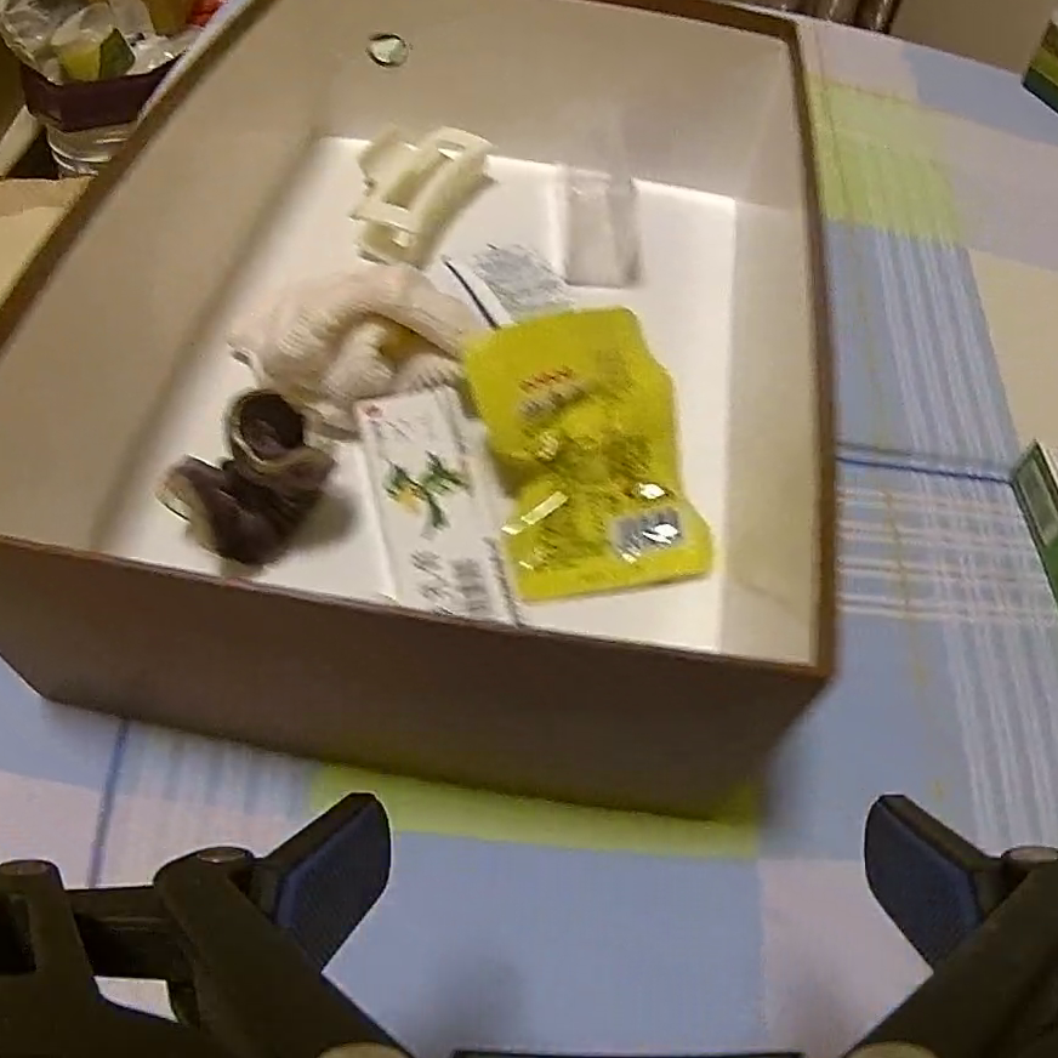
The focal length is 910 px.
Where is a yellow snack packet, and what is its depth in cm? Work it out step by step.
Location: (574, 397)
Edge pixels: (557, 314), (617, 588)
Span in pixels = sqrt((617 - 557)**2 + (588 - 314)**2) = 280 px
Real span ~ 10.3 cm
Depth = focal length * real span / span in pixels = 910 * 10.3 / 280 = 33.5 cm
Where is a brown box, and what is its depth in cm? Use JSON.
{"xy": [654, 698], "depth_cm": 21.0}
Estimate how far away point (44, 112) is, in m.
0.844
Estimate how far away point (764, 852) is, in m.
0.292
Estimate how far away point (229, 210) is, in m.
0.362
